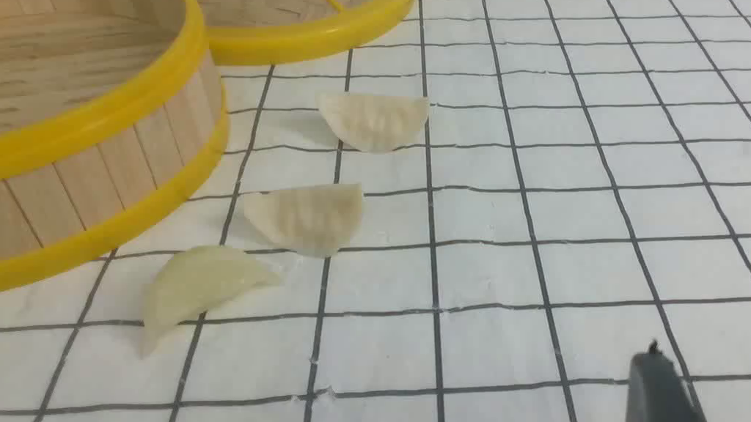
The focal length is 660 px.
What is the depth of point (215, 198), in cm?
33.4
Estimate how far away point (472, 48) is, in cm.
45.6
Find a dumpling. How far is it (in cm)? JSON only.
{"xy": [375, 121], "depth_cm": 36.3}
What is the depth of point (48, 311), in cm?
27.8
